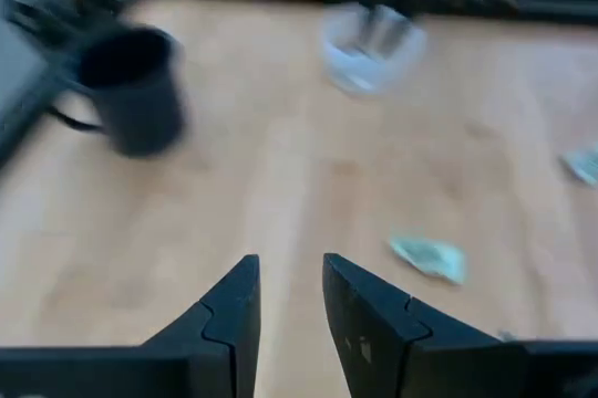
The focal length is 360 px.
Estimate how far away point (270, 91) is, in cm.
41.5
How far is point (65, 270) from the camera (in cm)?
30.0
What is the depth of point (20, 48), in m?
2.098
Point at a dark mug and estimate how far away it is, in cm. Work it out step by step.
Location: (117, 71)
Opposite edges: (105, 134), (158, 29)
Apparent size = √((158 − 105)² + (134 − 29)²) = 118 px
Real size ≈ 11.1 cm
Distance from the camera = focal length × real size / apparent size = 360 × 11.1 / 118 = 33.9 cm
